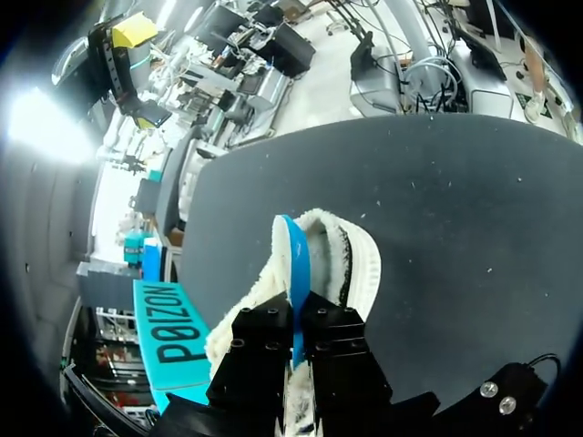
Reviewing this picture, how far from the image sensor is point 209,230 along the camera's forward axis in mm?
381

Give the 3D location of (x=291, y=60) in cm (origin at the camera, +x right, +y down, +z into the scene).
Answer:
(-9.3, -169.0, 142.2)

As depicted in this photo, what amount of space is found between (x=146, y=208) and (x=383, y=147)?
214.6 centimetres

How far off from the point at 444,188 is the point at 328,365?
144 mm

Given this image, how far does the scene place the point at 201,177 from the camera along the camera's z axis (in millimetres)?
497

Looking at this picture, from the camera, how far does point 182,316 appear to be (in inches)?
12.98

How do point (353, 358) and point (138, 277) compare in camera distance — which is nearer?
point (353, 358)

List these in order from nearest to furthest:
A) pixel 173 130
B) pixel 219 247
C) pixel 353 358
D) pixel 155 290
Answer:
1. pixel 353 358
2. pixel 219 247
3. pixel 155 290
4. pixel 173 130

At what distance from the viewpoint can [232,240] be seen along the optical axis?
0.990 feet

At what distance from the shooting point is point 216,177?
41.2 cm

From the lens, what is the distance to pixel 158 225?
1.12m

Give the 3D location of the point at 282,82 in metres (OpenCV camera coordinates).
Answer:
(-0.177, -1.469, 1.564)

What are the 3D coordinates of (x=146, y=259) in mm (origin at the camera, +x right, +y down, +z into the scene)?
(-1031, 223, 970)

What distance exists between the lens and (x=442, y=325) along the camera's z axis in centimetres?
10.0

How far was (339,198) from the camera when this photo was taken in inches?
7.20

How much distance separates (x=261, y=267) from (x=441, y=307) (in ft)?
0.68

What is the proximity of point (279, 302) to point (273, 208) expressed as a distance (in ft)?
0.53

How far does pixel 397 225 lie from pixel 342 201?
5.8 cm

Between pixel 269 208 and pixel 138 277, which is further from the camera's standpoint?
pixel 138 277

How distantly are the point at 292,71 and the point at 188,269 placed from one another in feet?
6.91

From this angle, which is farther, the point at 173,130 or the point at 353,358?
the point at 173,130

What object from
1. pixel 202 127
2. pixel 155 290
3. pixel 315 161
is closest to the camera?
pixel 315 161

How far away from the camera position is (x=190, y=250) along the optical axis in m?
0.45
